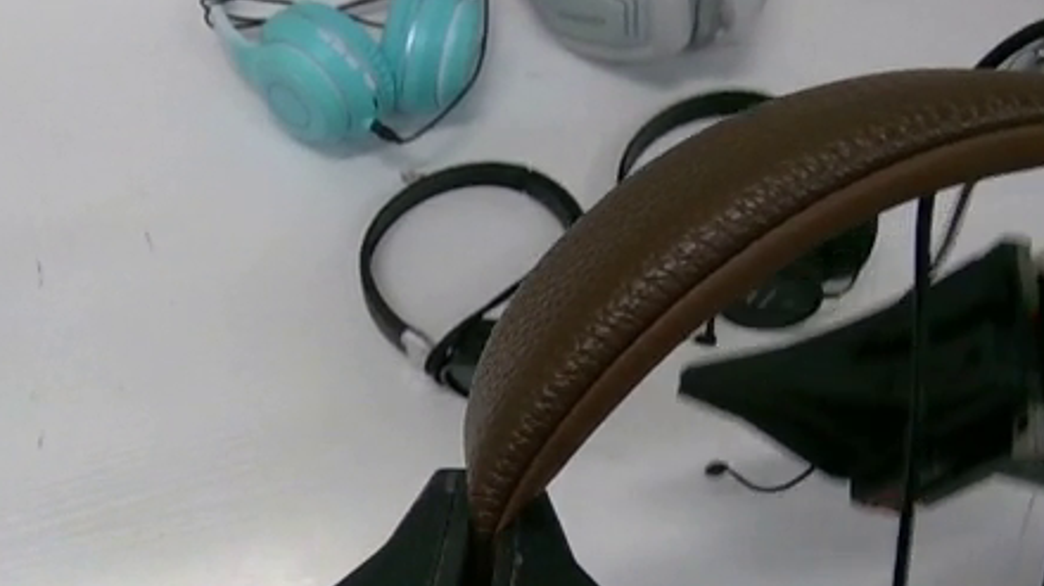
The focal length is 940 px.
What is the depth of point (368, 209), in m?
0.59
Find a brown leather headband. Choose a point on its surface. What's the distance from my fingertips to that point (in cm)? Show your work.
Where the fingertips would meet: pixel (491, 497), depth ≈ 14.9 cm
Brown leather headband: pixel (720, 243), depth ≈ 10.5 cm
Ahead = object depth - fingertip depth = 10.5 - 14.9 = -4.4 cm
Right of the fingertips ≈ 2.8 cm
Down from the fingertips ≈ -3.4 cm
Total distance = √(ahead² + right² + down²) = √((-4.4)² + 2.8² + (-3.4)²) = 6.2 cm
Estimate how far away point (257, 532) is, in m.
0.52
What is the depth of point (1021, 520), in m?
0.60
